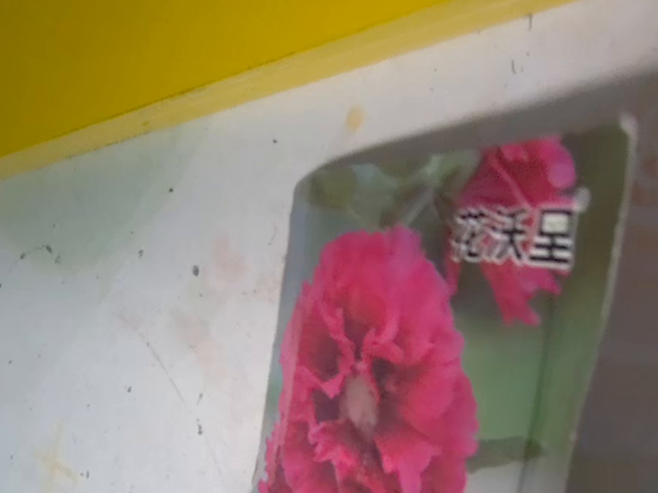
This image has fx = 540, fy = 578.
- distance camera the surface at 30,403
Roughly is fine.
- 0.25 meters
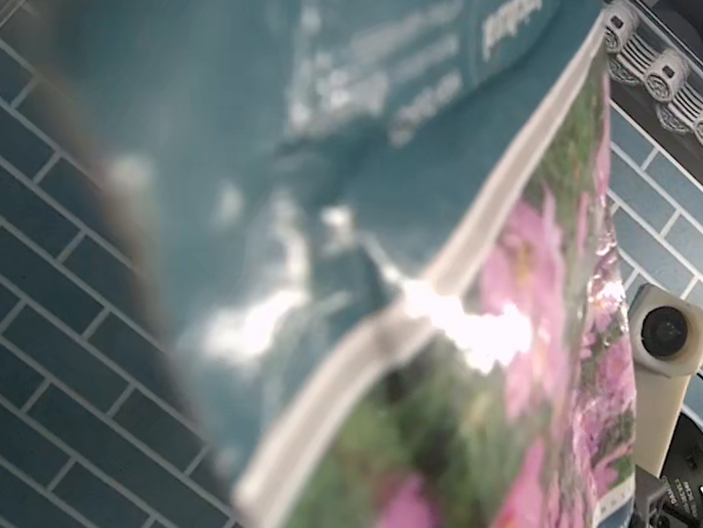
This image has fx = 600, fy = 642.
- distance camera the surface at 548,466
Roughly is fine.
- 0.09 meters
